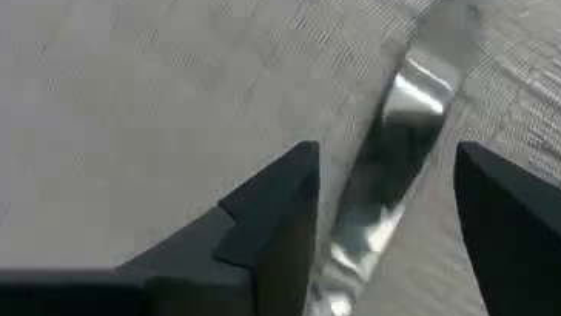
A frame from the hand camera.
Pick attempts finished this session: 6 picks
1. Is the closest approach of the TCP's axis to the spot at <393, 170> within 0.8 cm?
No
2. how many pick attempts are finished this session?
6 picks are finished this session.
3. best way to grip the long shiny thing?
across its narrow width, close gently
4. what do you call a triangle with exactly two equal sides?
an isosceles triangle
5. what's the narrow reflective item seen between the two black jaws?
a metal strip, maybe a utensil handle
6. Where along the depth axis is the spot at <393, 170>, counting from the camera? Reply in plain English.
That's 14.8 cm.
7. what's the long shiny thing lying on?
on a light grey, ribbed cloth-like surface
